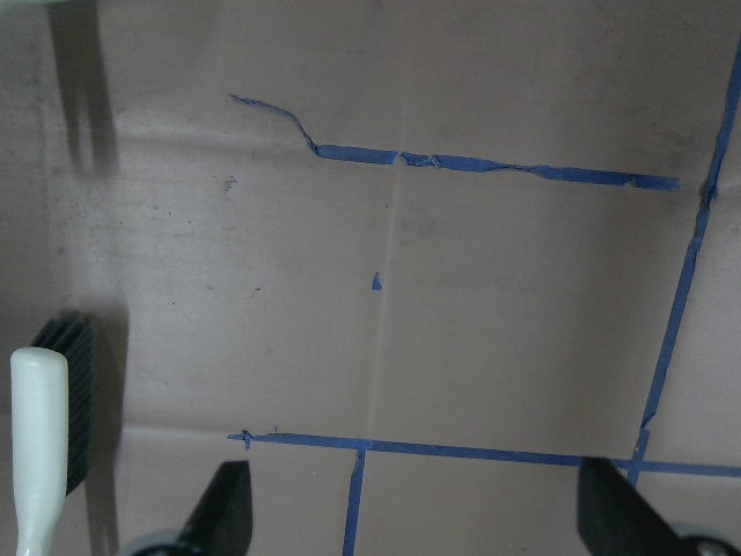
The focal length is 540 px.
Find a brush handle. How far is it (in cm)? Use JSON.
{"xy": [39, 371], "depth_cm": 37.4}
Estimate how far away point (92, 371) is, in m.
0.435
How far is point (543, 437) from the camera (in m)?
0.455
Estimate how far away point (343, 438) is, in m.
0.454
